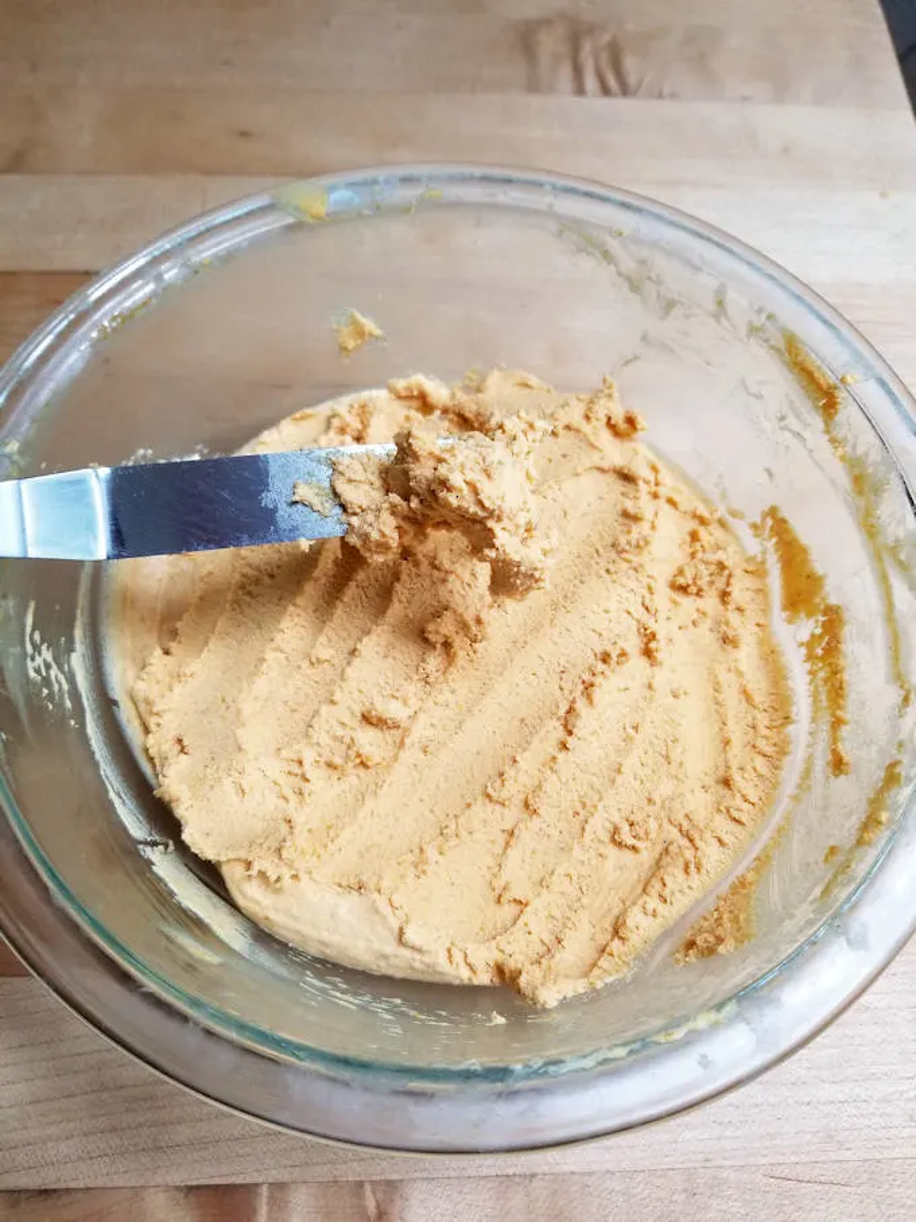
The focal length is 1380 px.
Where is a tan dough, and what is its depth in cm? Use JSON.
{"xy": [470, 695], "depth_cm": 29.5}
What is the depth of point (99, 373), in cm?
30.7
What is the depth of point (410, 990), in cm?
28.6
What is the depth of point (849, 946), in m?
0.257
